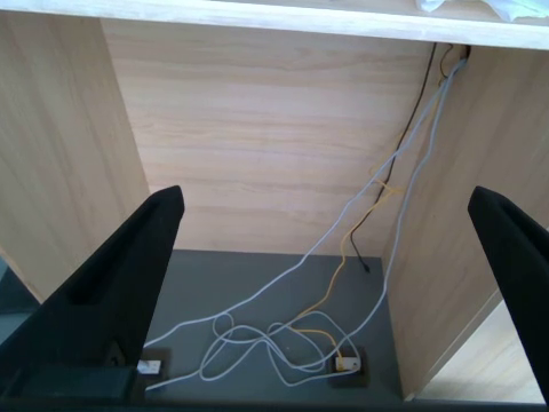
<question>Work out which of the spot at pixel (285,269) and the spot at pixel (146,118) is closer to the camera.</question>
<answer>the spot at pixel (146,118)</answer>
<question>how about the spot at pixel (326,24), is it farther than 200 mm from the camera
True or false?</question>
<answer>true</answer>
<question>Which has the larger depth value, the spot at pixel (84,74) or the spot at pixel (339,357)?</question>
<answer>the spot at pixel (339,357)</answer>
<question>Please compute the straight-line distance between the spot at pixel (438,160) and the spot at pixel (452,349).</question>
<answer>425 mm</answer>
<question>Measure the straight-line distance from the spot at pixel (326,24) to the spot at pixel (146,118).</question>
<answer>791 mm</answer>
